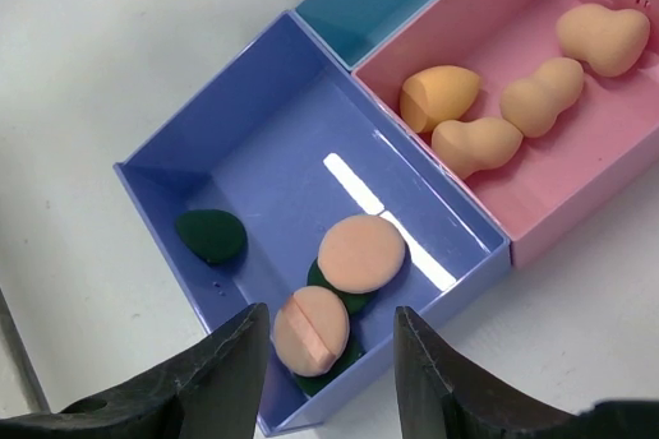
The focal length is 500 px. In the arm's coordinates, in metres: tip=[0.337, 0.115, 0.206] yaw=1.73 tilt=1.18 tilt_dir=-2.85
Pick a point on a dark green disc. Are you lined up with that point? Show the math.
Dark green disc: at (213, 234)
Where the gripper would land if it went straight down: (431, 364)
Offset right in the picture ≈ -0.154 m
Offset up in the picture ≈ 0.096 m
Picture right, in the arm's axes = (cos(yaw), sin(yaw)) = (cos(1.73), sin(1.73)) = (-0.159, 0.987)
Picture up, in the arm's axes = (-sin(yaw), cos(yaw)) = (-0.987, -0.159)
Move = offset right · picture right + offset up · picture up = -0.154 · (-0.159, 0.987) + 0.096 · (-0.987, -0.159) = (-0.070, -0.167) m
Goal = tip + move = (0.337, 0.115) + (-0.070, -0.167) = (0.267, -0.052) m
Distance to move = √((-0.070)² + (-0.167)²) = 0.181 m
Lined up (within 0.02 m)? 0.181 ≥ 0.02, so no
